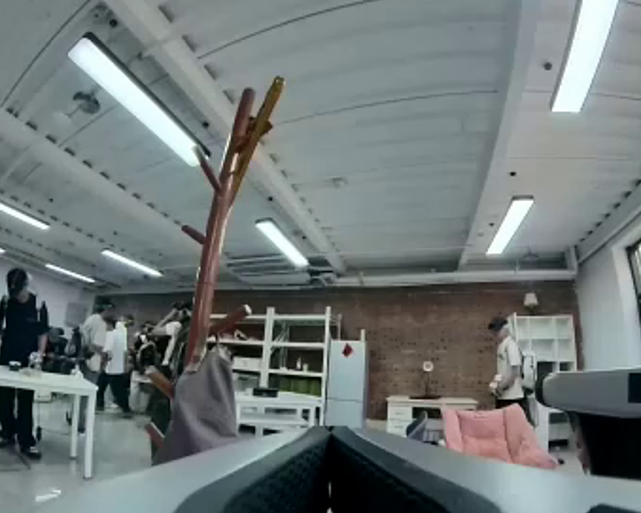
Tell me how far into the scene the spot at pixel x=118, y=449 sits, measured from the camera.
approx. 2.291 m
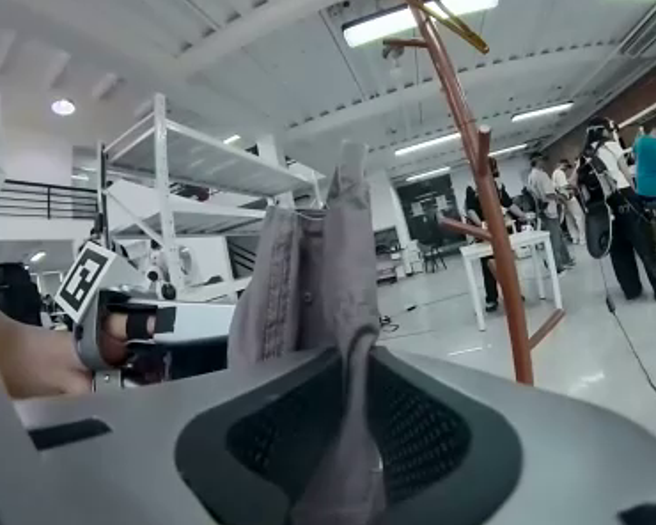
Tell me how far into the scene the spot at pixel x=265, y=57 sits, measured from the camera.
approx. 2.030 m
